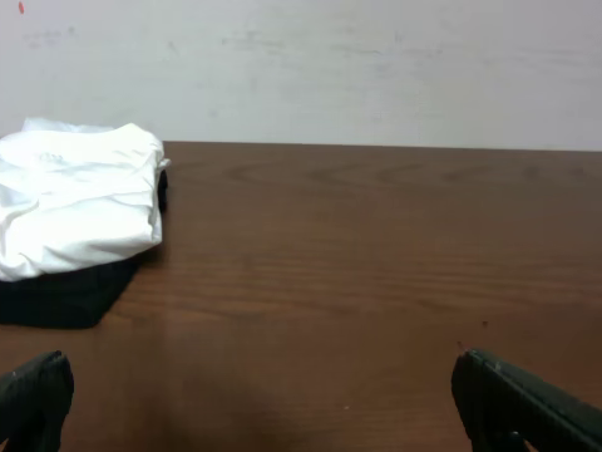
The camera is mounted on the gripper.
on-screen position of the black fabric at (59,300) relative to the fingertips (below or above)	above
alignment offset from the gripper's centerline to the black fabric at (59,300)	left 15 cm and down 11 cm
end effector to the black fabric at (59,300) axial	18 cm
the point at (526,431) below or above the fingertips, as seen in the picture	below
